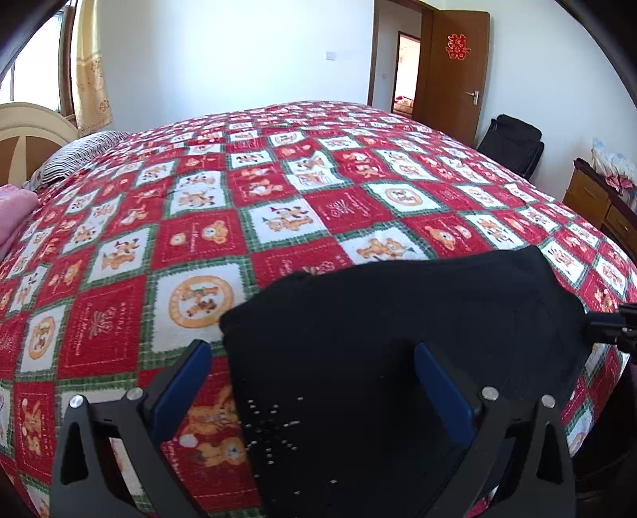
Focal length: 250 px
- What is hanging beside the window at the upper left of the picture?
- It is a light yellowish curtain.
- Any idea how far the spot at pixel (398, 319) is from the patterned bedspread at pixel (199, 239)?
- 7.8in
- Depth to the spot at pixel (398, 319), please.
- 4.8in
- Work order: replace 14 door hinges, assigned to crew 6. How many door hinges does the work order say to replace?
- 14 door hinges
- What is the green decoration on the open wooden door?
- The decoration is red, not green.
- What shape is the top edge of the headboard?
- Curved, like an arch
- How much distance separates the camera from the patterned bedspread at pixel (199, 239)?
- 8.9in
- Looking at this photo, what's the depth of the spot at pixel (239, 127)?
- 25.1in
